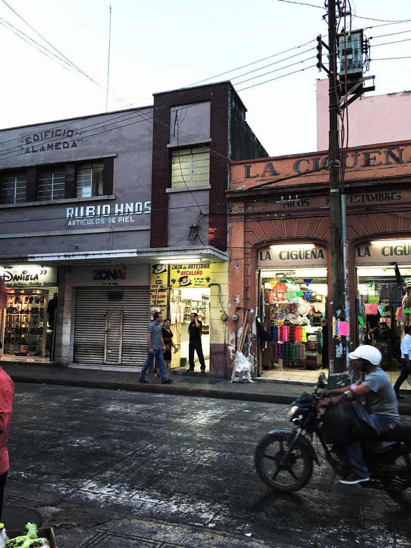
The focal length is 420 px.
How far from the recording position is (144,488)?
4855 millimetres

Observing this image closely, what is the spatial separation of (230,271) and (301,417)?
9.07 m

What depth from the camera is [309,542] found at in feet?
12.0

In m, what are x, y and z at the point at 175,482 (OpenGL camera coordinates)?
(-0.35, -2.47, -5.03)

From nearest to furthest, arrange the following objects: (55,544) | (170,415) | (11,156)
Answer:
(55,544) < (170,415) < (11,156)

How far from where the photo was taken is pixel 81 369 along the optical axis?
15203 mm

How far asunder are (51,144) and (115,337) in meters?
7.97

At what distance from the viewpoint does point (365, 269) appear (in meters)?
12.5

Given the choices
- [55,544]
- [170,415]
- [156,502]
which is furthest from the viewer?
[170,415]

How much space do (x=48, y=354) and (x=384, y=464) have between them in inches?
568

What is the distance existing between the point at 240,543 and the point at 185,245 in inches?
439

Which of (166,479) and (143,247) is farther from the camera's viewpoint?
(143,247)

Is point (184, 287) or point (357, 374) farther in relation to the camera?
point (184, 287)

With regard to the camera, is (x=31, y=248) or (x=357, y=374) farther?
(x=31, y=248)

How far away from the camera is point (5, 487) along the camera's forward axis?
15.8 feet

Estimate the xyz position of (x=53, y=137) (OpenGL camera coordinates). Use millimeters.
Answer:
(-5912, 5302, -16500)

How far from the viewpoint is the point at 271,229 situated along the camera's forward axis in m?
13.2

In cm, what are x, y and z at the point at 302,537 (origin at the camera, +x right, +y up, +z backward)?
(86, -232, -373)

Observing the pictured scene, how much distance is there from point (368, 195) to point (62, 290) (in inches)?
439

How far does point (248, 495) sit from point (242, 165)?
11.0 meters

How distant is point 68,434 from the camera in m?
7.02

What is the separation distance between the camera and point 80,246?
15656 mm

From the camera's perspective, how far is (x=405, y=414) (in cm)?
921
